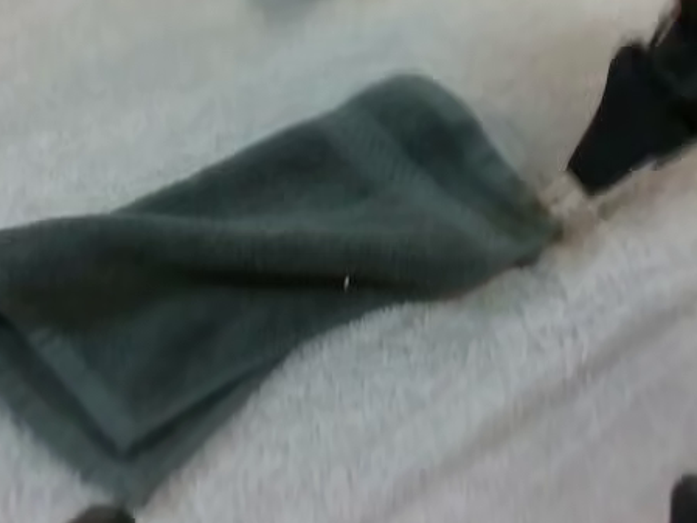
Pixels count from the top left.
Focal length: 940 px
<question>farther from camera: pixel (8,283) or pixel (624,304)?</question>
<answer>pixel (624,304)</answer>
<question>Pixel (151,151) vs pixel (679,76): how much deeper into the scene is the first (cm)? Number only.</question>
<answer>7.8</answer>
<question>What's the spatial distance between pixel (8,283) and pixel (368,169) (cm)? Number only.</question>
<answer>18.5</answer>
<question>Measure how far pixel (679,76) and pixel (612,424) are from each other. Give it in cm. Number only.</question>
<answer>16.1</answer>
<question>So how far away from us is pixel (368,169) in this picture (cm)? Number only.</question>
<answer>49.3</answer>
